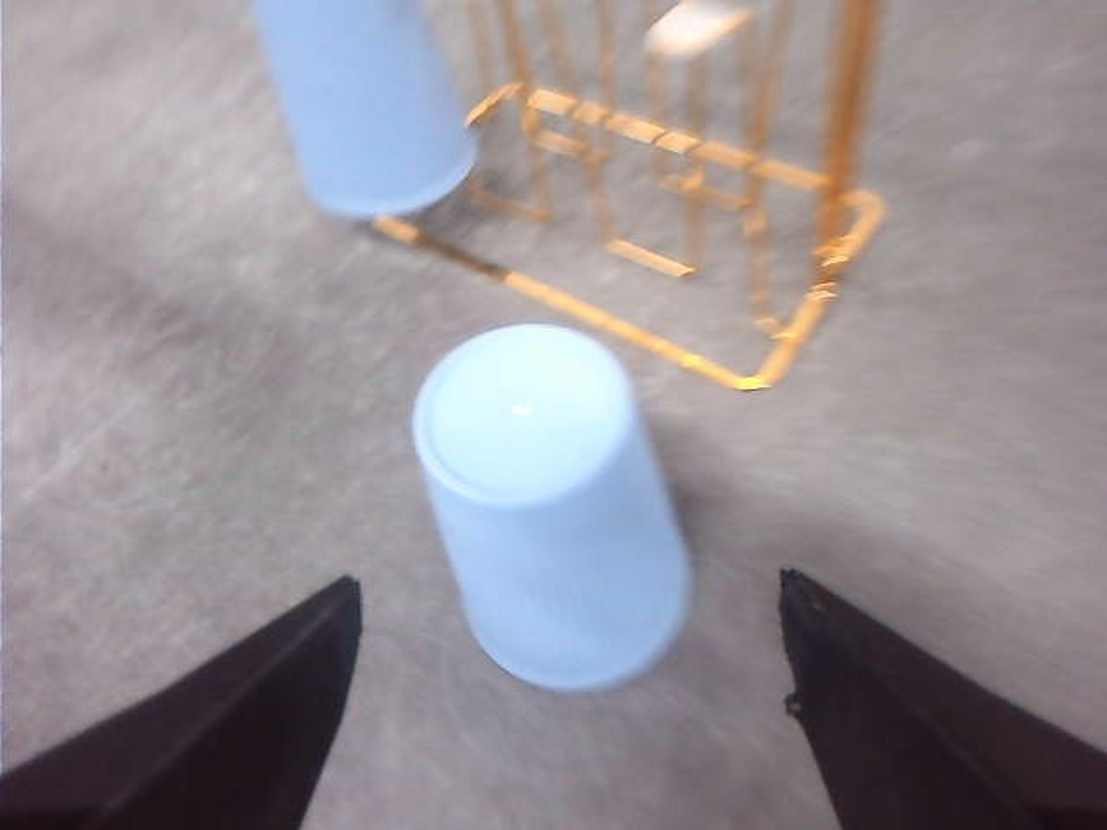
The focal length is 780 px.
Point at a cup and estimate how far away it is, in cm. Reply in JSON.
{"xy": [556, 519], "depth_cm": 19.2}
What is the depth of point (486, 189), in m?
0.41
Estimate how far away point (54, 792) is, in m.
0.07
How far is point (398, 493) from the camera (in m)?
0.32
